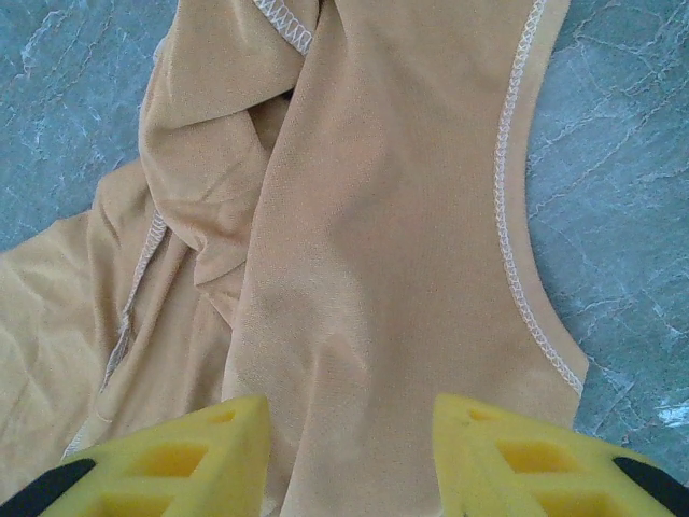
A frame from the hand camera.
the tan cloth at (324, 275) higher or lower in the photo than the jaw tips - higher
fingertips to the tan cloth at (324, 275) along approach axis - 8.4 cm
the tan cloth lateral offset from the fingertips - 1.0 cm left
